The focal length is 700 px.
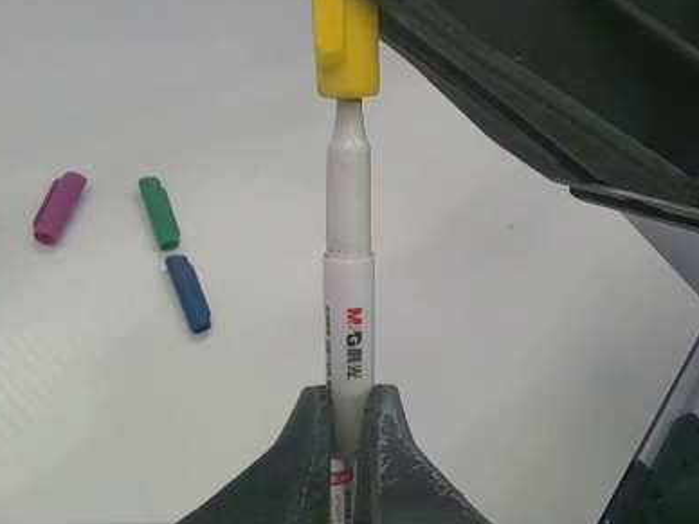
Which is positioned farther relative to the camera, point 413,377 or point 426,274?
point 426,274

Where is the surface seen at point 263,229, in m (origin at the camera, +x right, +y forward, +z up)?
(-0.049, 0.415, 0.019)

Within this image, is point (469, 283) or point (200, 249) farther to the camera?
point (469, 283)

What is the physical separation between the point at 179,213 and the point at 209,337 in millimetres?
77

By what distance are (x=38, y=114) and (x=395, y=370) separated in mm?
240

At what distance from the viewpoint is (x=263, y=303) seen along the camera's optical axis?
0.386 meters

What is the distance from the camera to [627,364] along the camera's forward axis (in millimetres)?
497

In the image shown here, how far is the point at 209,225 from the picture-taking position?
39.9 centimetres

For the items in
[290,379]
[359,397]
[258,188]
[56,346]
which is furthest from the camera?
[258,188]

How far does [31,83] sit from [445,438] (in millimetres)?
302

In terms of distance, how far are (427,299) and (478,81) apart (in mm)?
324

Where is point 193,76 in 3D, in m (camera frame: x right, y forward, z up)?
(-0.099, 0.459, 0.119)

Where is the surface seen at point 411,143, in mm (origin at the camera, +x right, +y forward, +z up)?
(47, 524, 88)

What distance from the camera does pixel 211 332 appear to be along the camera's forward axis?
1.184ft

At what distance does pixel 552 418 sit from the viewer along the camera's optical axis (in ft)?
1.421

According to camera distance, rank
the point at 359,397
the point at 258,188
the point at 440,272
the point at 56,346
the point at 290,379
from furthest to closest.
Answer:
the point at 440,272
the point at 258,188
the point at 290,379
the point at 56,346
the point at 359,397

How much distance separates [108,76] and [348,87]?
34.8cm

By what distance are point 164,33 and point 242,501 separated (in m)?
0.434

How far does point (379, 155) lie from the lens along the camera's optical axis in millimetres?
499

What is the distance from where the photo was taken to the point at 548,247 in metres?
0.530

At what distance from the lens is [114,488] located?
298 mm

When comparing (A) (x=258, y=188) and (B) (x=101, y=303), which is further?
(A) (x=258, y=188)

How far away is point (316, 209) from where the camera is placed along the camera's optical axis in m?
0.442
